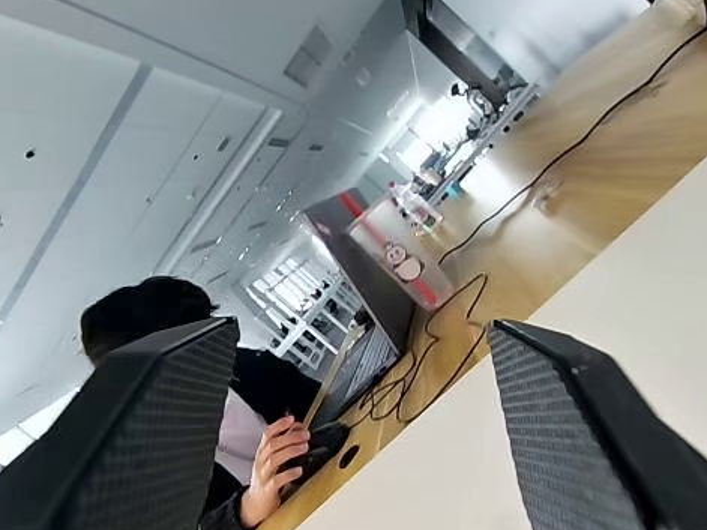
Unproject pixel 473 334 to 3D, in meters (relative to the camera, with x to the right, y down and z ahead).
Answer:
(0.131, 0.075, 0.484)

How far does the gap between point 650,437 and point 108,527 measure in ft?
0.23

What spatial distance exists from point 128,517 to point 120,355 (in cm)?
2.5

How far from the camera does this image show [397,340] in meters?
0.65

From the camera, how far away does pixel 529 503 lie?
79 millimetres

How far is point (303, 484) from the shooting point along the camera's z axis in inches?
24.58

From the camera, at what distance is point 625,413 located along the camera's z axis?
5.8cm

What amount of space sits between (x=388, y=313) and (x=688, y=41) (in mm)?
528

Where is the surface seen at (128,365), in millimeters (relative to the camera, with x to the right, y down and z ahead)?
(-34, 15, 70)

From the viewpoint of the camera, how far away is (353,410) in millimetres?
682

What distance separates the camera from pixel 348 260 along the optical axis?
2.077ft

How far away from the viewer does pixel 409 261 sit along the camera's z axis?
25.70 inches

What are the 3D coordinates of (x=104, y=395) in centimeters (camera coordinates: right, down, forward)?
(-3.5, 1.8, 6.4)

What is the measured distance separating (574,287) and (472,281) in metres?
0.30

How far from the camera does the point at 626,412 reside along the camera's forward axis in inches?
2.30

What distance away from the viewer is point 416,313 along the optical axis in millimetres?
763
